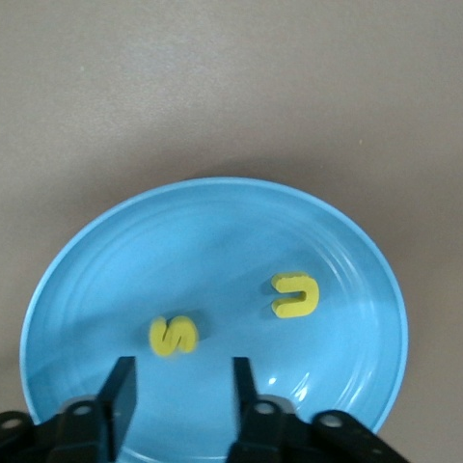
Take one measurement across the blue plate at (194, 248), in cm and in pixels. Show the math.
True size ≈ 18.6 cm
Opposite edges: (21, 352), (397, 284)
Size in pixels = √((397 - 21)² + (352 - 284)²) = 382 px
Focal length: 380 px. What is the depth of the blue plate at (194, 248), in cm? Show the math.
Depth = focal length × true size / size in pixels = 380 × 18.6 / 382 = 18.5 cm
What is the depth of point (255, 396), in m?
0.125
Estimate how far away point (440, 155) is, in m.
0.195
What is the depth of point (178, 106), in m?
0.178
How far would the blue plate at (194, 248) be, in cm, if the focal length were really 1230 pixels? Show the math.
Depth = focal length × true size / size in pixels = 1230 × 18.6 / 382 = 59.9 cm
